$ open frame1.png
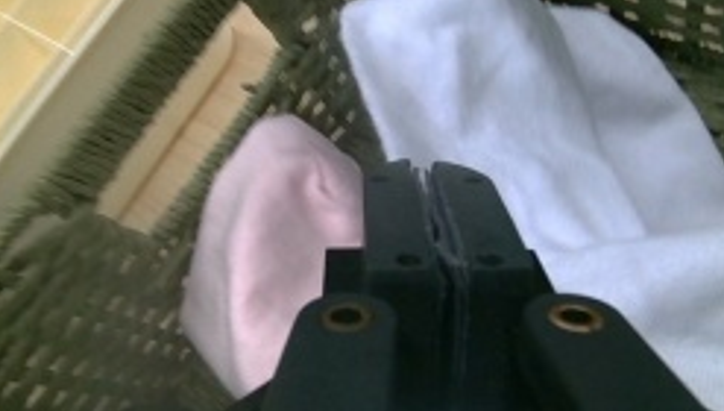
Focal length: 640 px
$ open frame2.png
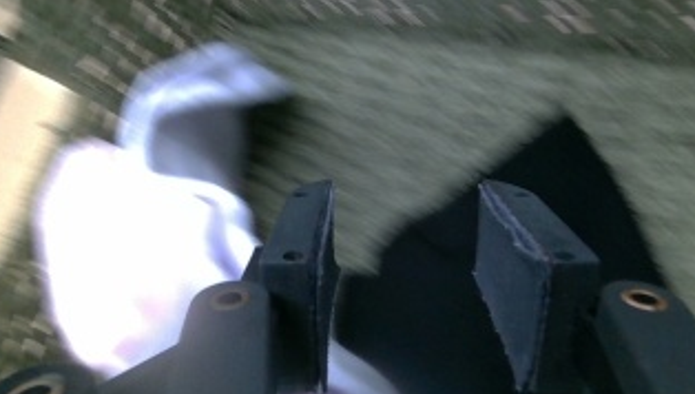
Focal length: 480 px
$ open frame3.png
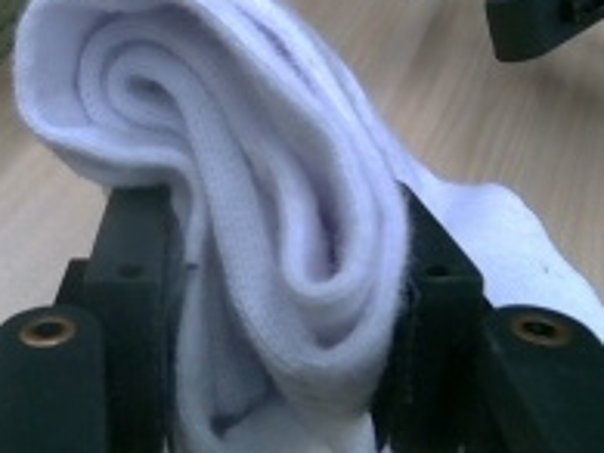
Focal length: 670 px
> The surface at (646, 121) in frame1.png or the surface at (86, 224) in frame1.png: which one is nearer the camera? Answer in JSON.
{"result": "surface at (86, 224) in frame1.png"}
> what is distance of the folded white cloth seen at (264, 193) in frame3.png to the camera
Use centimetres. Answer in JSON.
{"result_cm": 8.4}
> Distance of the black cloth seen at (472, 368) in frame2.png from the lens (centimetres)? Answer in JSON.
{"result_cm": 17.8}
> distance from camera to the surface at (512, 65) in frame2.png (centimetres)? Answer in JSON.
{"result_cm": 20.6}
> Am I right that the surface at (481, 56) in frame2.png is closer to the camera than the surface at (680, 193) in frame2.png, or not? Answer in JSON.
{"result": false}
